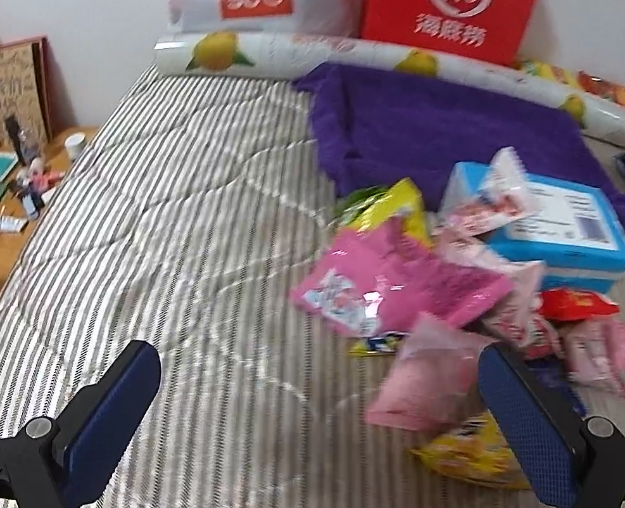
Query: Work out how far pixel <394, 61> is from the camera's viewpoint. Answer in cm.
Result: Pixel <394, 61> sits about 42.3 cm away.
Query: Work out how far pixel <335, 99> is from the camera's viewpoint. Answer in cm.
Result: Pixel <335, 99> sits about 36.7 cm away.
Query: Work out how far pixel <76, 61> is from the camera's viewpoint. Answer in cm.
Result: Pixel <76, 61> sits about 56.8 cm away.
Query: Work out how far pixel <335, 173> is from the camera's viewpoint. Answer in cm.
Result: Pixel <335, 173> sits about 29.7 cm away.
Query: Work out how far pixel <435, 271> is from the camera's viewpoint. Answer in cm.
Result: Pixel <435, 271> sits about 20.2 cm away.
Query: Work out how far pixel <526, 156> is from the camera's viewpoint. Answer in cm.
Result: Pixel <526, 156> sits about 40.9 cm away.
